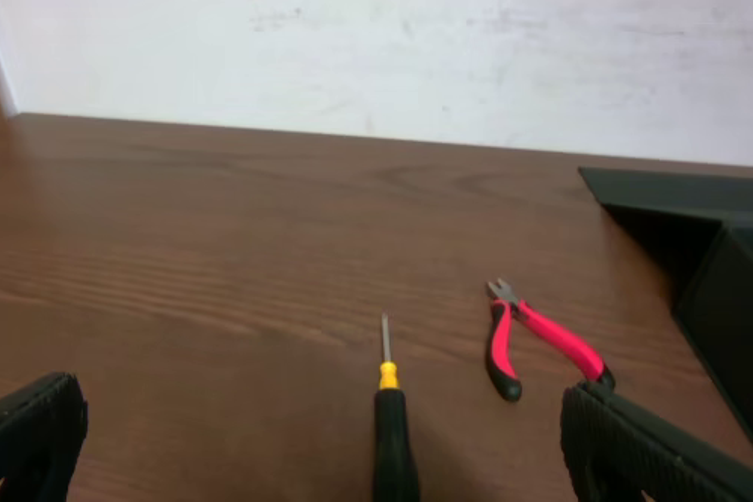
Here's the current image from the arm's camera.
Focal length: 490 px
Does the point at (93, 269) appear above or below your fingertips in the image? above
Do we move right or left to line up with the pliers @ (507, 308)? right
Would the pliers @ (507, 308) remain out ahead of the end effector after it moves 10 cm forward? yes
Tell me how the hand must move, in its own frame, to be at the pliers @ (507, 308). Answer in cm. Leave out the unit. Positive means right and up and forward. 13.0, -12.9, 21.7
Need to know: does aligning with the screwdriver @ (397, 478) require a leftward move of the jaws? no
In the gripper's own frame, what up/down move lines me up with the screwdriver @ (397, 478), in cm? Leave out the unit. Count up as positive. -14.4
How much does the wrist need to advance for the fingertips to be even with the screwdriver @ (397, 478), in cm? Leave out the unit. 9.2
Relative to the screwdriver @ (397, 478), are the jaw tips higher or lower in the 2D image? higher
